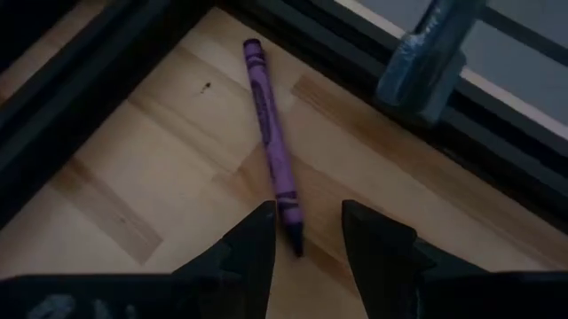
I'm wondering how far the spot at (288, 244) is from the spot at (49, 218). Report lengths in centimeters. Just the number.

9.5

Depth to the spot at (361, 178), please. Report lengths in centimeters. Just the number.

11.6

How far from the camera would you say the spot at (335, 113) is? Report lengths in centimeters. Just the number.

12.2

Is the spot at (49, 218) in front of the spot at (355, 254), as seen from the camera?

nope

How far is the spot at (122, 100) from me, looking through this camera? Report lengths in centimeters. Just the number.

12.3

